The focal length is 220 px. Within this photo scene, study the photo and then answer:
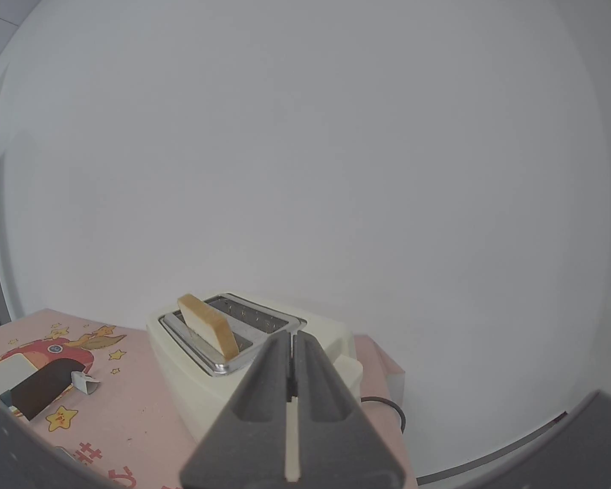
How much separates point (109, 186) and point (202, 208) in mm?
272

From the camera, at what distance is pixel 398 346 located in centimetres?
40.9

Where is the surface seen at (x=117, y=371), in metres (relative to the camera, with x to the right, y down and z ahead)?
(-0.329, 0.239, 0.290)

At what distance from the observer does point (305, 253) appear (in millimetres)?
381

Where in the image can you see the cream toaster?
(202, 392)

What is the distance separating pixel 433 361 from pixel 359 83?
0.558m

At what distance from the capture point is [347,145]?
34.0 centimetres

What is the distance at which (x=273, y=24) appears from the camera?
0.994 feet

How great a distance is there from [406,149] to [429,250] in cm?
17.9

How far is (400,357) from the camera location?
16.27 inches

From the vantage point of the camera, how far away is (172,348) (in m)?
0.162

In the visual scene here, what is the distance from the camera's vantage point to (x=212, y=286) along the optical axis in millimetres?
392

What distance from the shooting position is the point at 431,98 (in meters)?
0.308

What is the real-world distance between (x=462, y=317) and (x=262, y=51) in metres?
0.645

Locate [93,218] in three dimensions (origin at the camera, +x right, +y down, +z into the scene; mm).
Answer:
(-521, -50, 405)
